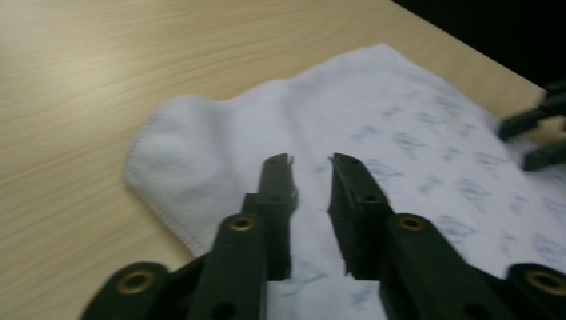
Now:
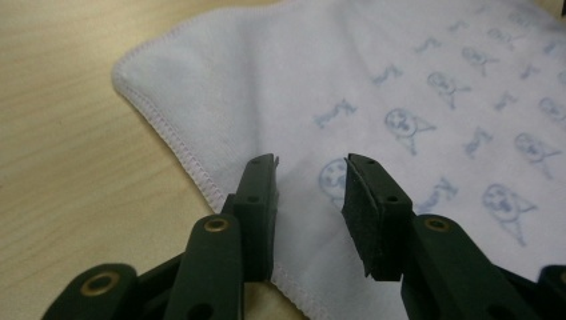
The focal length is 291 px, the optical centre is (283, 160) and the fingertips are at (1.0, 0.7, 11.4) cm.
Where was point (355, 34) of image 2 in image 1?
[301, 121]
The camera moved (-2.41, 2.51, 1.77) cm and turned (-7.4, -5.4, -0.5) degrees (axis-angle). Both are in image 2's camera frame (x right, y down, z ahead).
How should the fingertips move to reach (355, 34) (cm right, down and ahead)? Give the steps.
Same point in image 1: (301, 121)
Lens distortion: small
Without the rotation = (301, 121) rotated by (7.4, 5.4, 0.5) degrees = (330, 81)
Shift in y = 81 − 34 = 47 px
Pixels from centre = 81 − 160 = -79 px
Depth = (focal length × move down − pixels from centre × move ahead) / shift = (291 × 2.51 − (-79) × 1.77) / 47 = (730.41 − (-139.83)) / 47 = 870.24 / 47 = 18.5 cm
Right of the camera = (x − centre x) × depth / focal length = (355 − 283) × 18.5 / 291 = 4.6 cm
Down from the camera = (y − centre y) × depth / focal length = (34 − 160) × 18.5 / 291 = -8.0 cm
Offset = (right, down, depth) − fingertips = (4.6, -8.0, 18.5) − (1.0, 0.7, 11.4) = (3.6, -8.7, 7.1) cm
If I closed now, would that point be between the fingertips? no
